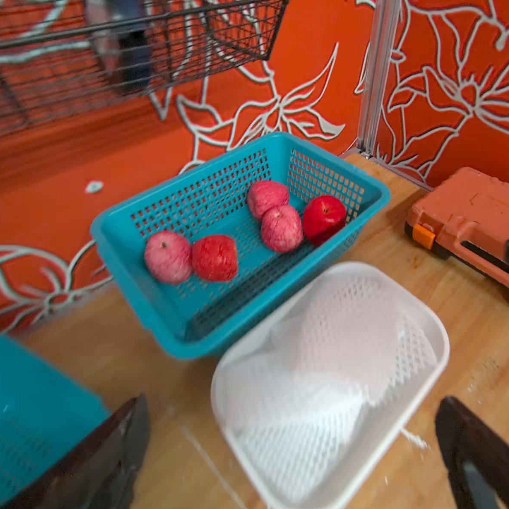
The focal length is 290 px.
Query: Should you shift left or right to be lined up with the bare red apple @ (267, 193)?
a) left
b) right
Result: a) left
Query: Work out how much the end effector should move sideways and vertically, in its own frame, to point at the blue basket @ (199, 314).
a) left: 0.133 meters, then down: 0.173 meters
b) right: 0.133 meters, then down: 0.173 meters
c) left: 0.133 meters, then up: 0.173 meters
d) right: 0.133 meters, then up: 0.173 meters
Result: a) left: 0.133 meters, then down: 0.173 meters
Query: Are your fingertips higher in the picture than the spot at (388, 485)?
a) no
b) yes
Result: b) yes
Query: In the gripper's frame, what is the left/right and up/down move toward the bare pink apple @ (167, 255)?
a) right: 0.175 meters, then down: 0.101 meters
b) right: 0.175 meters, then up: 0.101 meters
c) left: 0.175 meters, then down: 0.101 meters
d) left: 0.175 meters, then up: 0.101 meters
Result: c) left: 0.175 meters, then down: 0.101 meters
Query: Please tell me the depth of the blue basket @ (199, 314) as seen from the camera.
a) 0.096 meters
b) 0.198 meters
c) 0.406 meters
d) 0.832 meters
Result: c) 0.406 meters
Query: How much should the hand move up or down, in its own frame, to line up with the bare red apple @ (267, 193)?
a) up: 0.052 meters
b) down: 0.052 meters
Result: b) down: 0.052 meters
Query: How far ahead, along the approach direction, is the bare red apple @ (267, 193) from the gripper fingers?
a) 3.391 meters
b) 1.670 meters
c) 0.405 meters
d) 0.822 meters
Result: c) 0.405 meters
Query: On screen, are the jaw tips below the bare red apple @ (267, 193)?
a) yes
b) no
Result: a) yes
